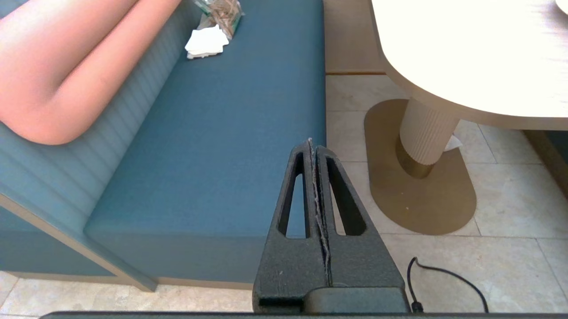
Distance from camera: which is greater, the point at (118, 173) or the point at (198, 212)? the point at (118, 173)
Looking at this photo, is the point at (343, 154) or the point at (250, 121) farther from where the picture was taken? the point at (343, 154)
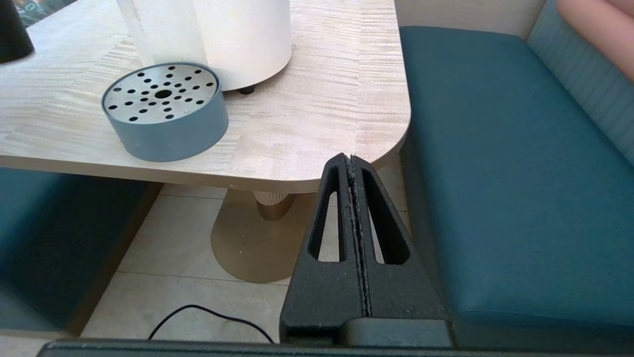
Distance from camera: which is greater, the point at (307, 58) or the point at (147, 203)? the point at (147, 203)
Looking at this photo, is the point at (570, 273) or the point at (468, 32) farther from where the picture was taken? the point at (468, 32)
